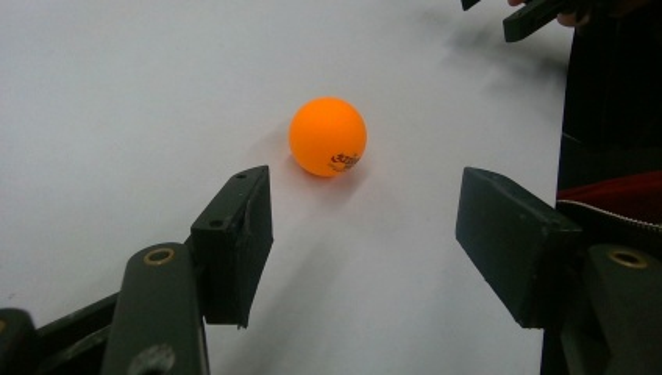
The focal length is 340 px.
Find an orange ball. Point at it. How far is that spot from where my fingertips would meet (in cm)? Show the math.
Where the fingertips would meet: at (361, 193), depth ≈ 11.2 cm
Orange ball: at (327, 128), depth ≈ 16.2 cm
Forward = object depth − fingertip depth = 16.2 − 11.2 = 5.0 cm
Right of the fingertips ≈ -1.2 cm
Down from the fingertips ≈ -3.0 cm
Straight-line distance = √(forward² + right² + down²) = √(5.0² + (-1.2)² + (-3.0)²) = 6.0 cm
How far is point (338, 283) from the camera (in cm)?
15.1
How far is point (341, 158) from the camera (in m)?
0.163
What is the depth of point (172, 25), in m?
0.246
